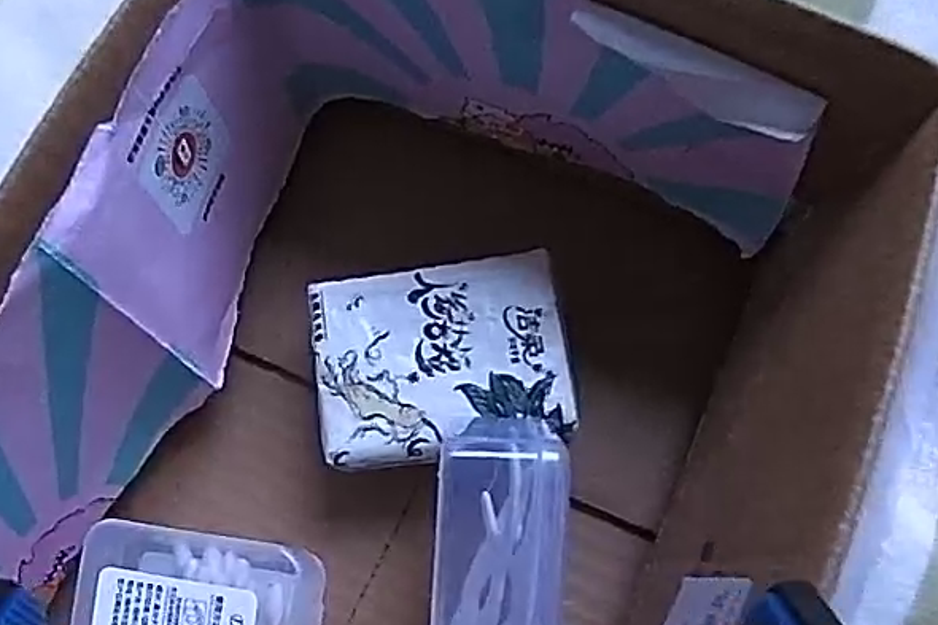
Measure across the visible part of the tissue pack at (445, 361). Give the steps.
Actual size: about 6.2 cm
Edges: (314, 380), (564, 345)
Apparent size = sqrt((564 - 314)^2 + (380 - 345)^2) = 252 px
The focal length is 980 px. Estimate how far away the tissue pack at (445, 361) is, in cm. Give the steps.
Distance from the camera = focal length * actual size / apparent size = 980 * 6.2 / 252 = 24.1 cm
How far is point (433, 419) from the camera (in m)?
0.23
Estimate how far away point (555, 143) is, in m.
0.26
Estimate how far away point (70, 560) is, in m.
0.25
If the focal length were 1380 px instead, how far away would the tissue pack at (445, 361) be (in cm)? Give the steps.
Distance from the camera = focal length * actual size / apparent size = 1380 * 6.2 / 252 = 34.0 cm
